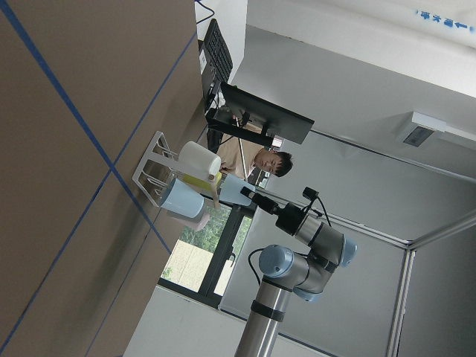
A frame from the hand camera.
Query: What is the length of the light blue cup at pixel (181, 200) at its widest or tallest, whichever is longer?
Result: 9.3 cm
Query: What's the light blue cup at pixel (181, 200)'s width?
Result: 6.4 cm
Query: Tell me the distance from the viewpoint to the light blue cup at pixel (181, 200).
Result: 77.2 cm
